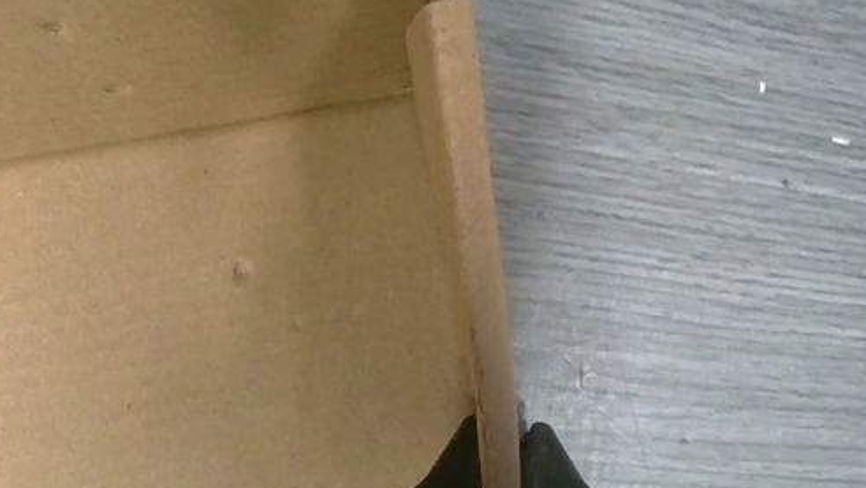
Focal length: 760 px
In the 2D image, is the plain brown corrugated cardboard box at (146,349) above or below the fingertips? above
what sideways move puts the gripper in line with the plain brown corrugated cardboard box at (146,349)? left 6.5 centimetres
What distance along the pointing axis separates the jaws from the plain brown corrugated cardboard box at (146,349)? around 0.6 centimetres
